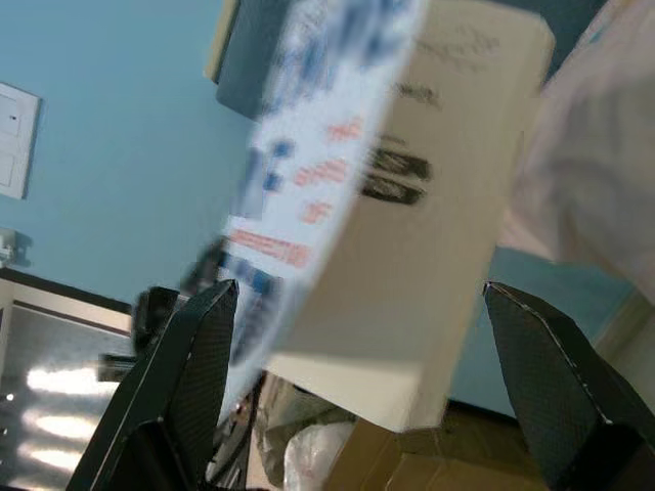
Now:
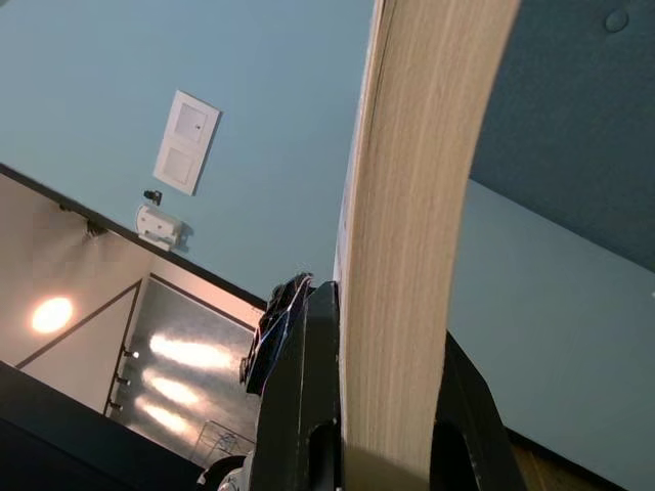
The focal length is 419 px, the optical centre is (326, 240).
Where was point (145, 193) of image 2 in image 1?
out of view
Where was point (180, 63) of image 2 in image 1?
out of view
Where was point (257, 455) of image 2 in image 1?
on the gripper
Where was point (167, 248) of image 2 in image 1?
[1, 264]
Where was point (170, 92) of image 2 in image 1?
out of view
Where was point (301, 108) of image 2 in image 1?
[133, 89]
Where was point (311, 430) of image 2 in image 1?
on the gripper
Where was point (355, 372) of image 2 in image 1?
moved
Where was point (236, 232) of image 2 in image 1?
[85, 234]
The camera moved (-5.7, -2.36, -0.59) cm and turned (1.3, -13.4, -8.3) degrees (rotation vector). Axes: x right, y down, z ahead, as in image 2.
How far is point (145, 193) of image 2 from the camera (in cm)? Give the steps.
Same point in image 1: out of view, so can't triangulate
Depth ≈ 77.5 cm
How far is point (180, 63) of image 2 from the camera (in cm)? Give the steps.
Same point in image 1: out of view, so can't triangulate
Depth ≈ 67.4 cm
